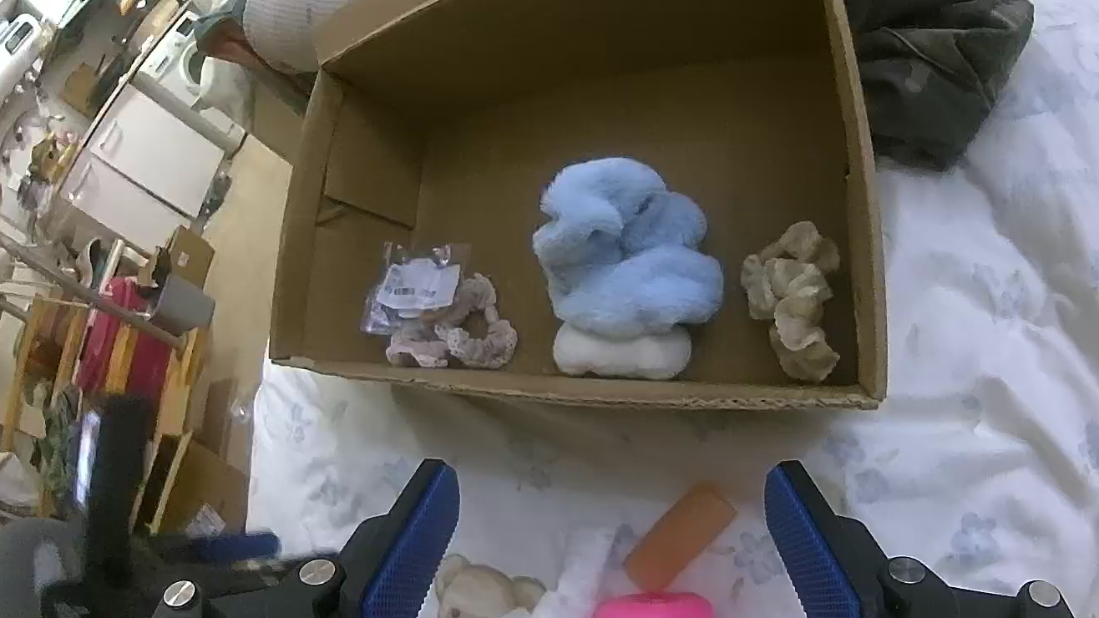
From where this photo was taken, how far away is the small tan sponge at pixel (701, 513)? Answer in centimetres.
21.1 centimetres
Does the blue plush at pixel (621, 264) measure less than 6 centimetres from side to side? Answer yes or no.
no
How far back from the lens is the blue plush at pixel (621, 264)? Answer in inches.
8.3 inches
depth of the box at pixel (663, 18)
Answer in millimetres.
219 millimetres
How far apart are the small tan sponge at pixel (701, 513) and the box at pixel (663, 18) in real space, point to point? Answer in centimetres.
23.4 centimetres
